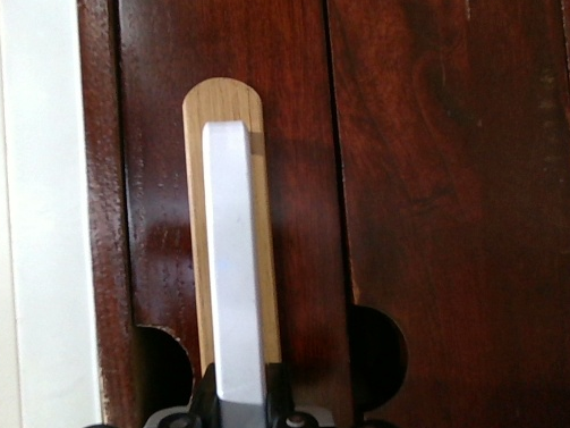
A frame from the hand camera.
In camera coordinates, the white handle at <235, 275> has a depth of 13 cm.
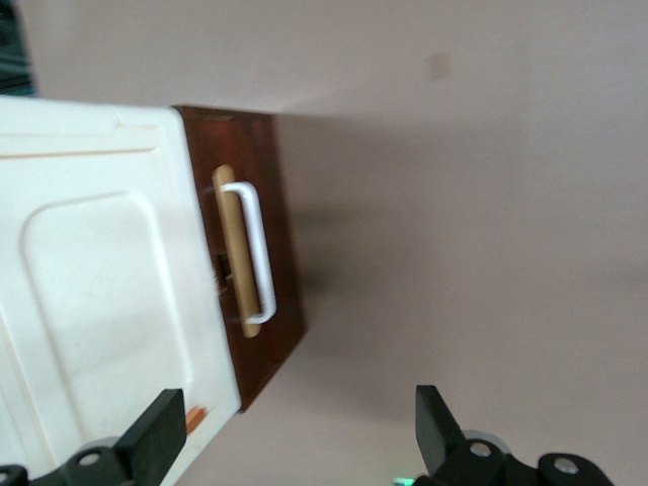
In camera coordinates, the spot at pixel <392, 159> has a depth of 53 cm.
